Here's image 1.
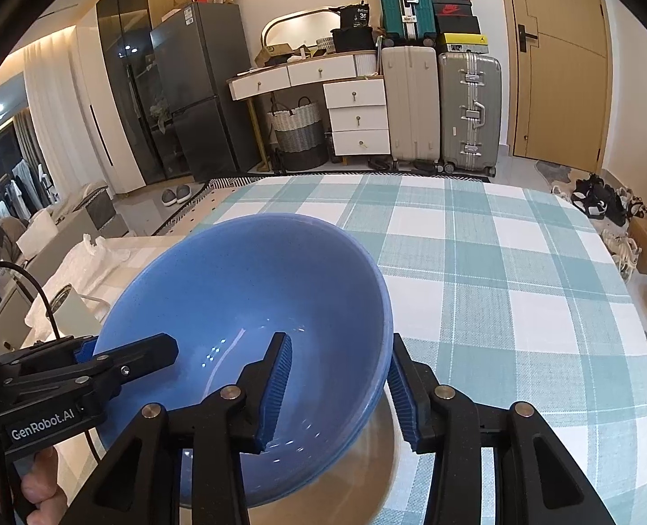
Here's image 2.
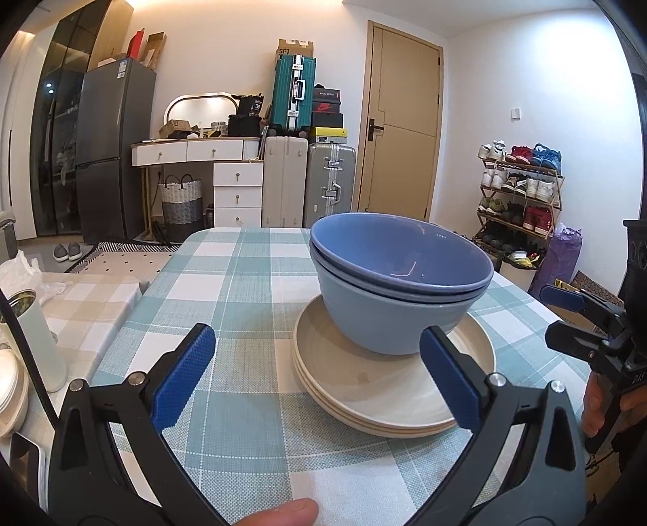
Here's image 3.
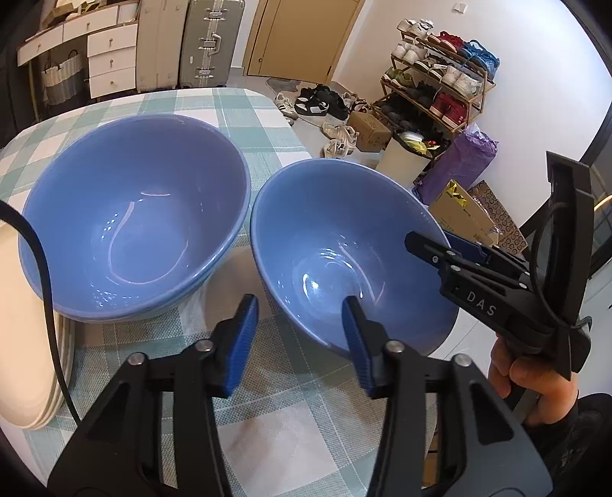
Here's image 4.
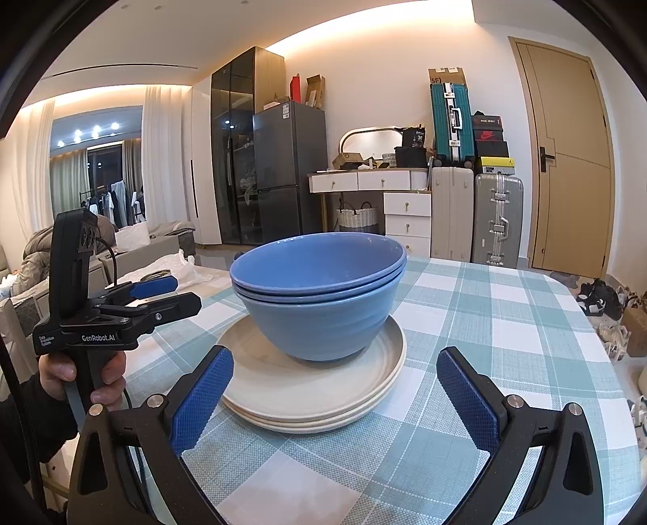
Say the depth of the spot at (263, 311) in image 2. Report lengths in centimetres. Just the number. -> 30.9
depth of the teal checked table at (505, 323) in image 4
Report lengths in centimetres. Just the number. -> 28.1
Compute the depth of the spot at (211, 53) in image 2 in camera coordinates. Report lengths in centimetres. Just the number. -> 144.5
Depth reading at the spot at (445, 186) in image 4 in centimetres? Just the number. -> 137.4
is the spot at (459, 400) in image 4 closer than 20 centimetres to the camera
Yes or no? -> yes
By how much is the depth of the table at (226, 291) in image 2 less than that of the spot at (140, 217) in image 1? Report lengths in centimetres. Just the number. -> 140.8
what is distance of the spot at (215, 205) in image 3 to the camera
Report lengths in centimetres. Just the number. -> 16.8
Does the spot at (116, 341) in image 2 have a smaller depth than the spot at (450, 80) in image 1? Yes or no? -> yes
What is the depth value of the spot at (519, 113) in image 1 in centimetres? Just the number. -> 132.6
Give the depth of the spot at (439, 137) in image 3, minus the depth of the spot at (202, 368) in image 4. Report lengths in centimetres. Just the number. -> 118.8
